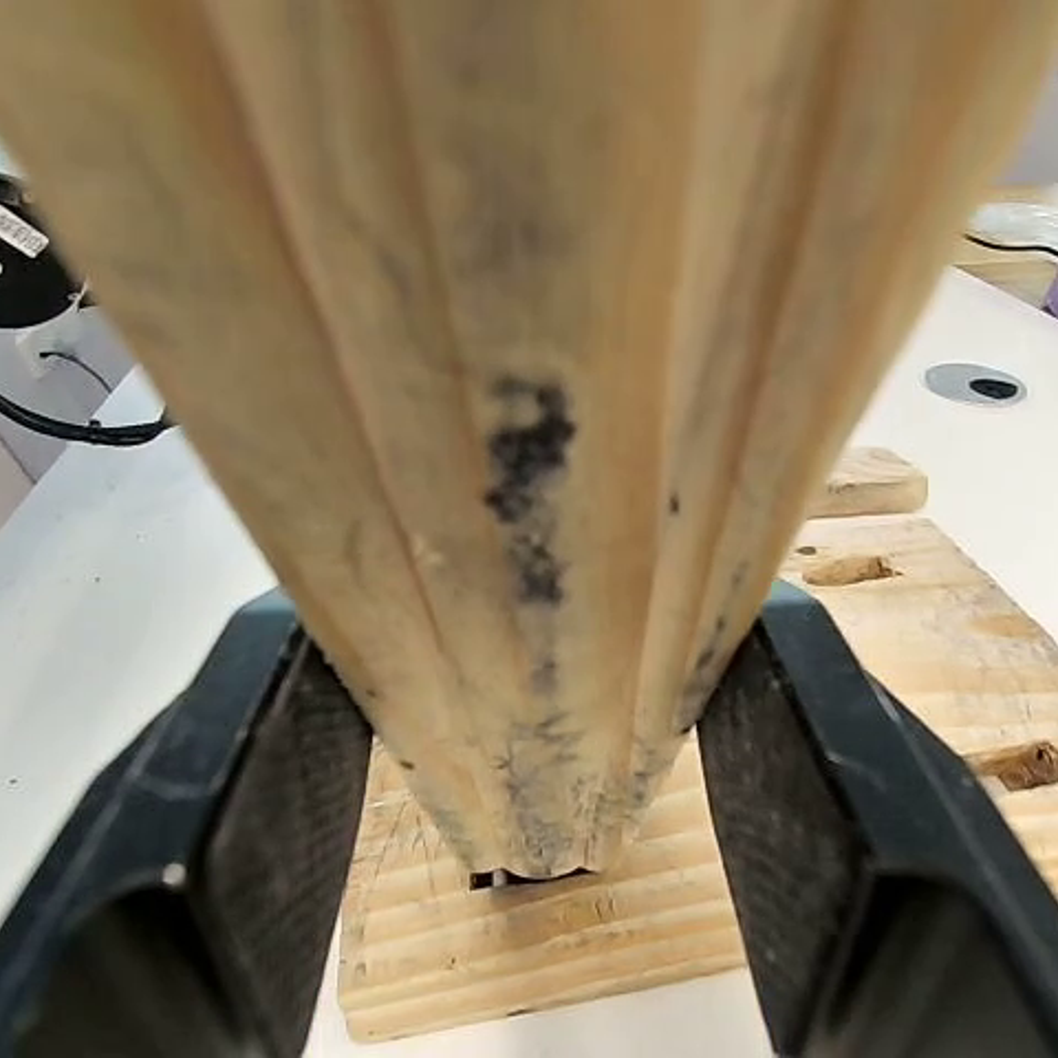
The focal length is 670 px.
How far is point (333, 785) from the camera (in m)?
0.072
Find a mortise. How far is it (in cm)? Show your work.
Position in the image: (856, 567)
Edge pixels: (803, 570), (895, 570)
Apparent size = 895 − 803 = 92 px
Actual size ≈ 3.2 cm
Depth = focal length × actual size ÷ apparent size = 670 × 3.2 ÷ 92 = 23.3 cm
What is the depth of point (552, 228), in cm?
4.2
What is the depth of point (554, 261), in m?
0.043
